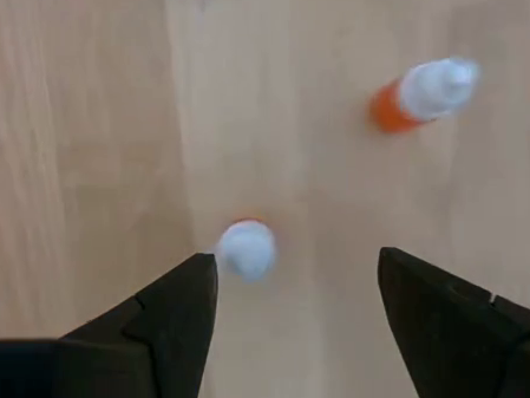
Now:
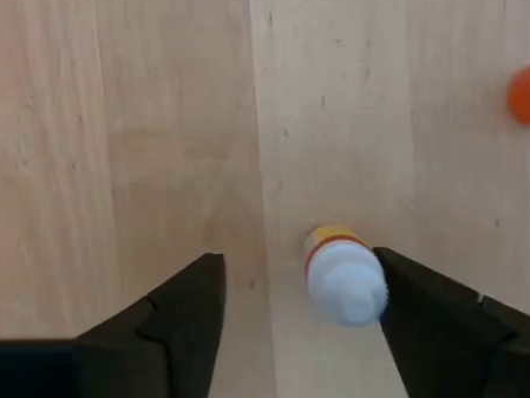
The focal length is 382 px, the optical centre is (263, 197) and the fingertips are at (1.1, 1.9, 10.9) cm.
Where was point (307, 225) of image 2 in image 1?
[225, 217]
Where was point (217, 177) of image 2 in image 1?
[149, 180]
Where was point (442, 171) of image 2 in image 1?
[325, 170]
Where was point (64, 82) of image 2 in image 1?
[17, 106]
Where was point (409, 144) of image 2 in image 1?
[298, 150]
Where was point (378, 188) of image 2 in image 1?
[277, 185]
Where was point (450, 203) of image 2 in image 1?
[333, 195]
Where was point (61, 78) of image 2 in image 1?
[15, 103]
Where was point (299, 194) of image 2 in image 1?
[216, 192]
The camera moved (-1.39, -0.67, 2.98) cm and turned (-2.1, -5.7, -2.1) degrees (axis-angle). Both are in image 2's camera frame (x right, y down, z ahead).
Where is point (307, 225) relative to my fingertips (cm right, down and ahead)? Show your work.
Same point in image 1: (225, 217)
Lens distortion: small
With the camera's turn undone = (225, 217) rotated by (2.1, 5.7, 2.1) degrees = (263, 202)
Parallax in x = 263 − 307 = -44 px
Pixels from centre = 263 − 263 = 0 px
Depth = (focal length × move right − pixels from centre × move ahead) / parallax = (382 × (-1.39) − 0 × 2.98) / (-44) = (-530.98 − 0) / (-44) = -530.98 / (-44) = 12.1 cm
Right of the camera = (x − centre x) × depth / focal length = (307 − 263) × 12.1 / 382 = 1.4 cm
Down from the camera = (y − centre y) × depth / focal length = (225 − 197) × 12.1 / 382 = 0.9 cm
Offset = (right, down, depth) − fingertips = (1.4, 0.9, 12.1) − (1.1, 1.9, 10.9) = (0.3, -1.0, 1.2) cm
Would the fingertips close on that exact spot? maybe
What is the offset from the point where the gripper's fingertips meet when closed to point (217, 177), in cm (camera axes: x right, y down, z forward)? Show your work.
Same point in image 1: (149, 180)
Lens distortion: small
With the camera's turn undone = (149, 180) rotated by (2.1, 5.7, 2.1) degrees = (190, 163)
Parallax in x = 190 − 217 = -27 px
Pixels from centre = 190 − 263 = -73 px
Depth = (focal length × move right − pixels from centre × move ahead) / parallax = (382 × (-1.39) − (-73) × 2.98) / (-27) = (-530.98 − (-217.54)) / (-27) = -313.44 / (-27) = 11.6 cm
Right of the camera = (x − centre x) × depth / focal length = (217 − 263) × 11.6 / 382 = -1.4 cm
Down from the camera = (y − centre y) × depth / focal length = (177 − 197) × 11.6 / 382 = -0.6 cm
Offset = (right, down, depth) − fingertips = (-1.4, -0.6, 11.6) − (1.1, 1.9, 10.9) = (-2.5, -2.5, 0.7) cm
Would the fingertips close on that exact spot? no
